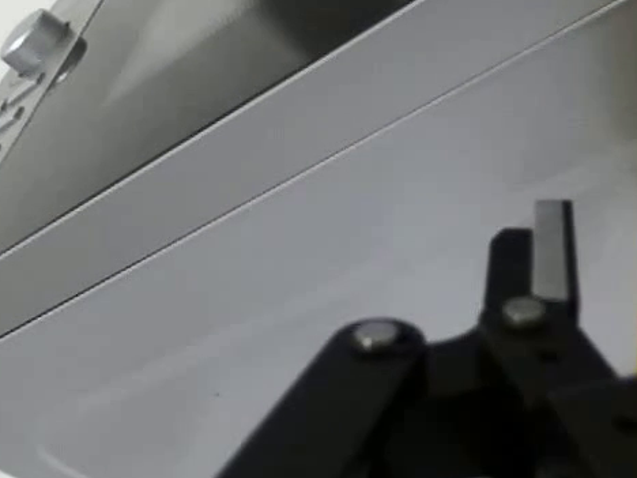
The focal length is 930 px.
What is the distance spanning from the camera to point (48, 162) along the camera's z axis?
0.33 meters

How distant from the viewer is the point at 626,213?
236 mm

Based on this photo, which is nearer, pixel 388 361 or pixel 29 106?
pixel 388 361

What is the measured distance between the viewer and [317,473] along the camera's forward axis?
10.2cm

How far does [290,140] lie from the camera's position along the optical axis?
9.40 inches

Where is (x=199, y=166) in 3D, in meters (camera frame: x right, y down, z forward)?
(-0.030, -0.019, 0.253)

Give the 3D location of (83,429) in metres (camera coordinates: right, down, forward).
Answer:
(-0.082, 0.068, 0.370)

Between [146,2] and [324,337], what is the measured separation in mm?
163

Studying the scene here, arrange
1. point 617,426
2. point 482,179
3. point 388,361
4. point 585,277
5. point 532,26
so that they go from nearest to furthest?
point 617,426 < point 388,361 < point 532,26 < point 482,179 < point 585,277

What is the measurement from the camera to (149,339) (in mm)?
317

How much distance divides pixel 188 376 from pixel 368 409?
0.23 m

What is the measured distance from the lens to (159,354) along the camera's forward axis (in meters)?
0.32

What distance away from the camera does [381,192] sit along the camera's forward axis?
0.809 ft

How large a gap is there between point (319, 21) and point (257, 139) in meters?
0.03

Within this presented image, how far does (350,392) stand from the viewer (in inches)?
4.53

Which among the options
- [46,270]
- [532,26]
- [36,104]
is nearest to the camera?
[532,26]

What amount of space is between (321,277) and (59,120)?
0.430ft

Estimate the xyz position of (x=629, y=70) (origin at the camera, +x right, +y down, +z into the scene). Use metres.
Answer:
(0.070, -0.038, 0.200)

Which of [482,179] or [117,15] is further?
[117,15]

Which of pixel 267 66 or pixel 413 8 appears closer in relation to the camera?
pixel 413 8

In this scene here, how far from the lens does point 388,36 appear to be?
0.21m
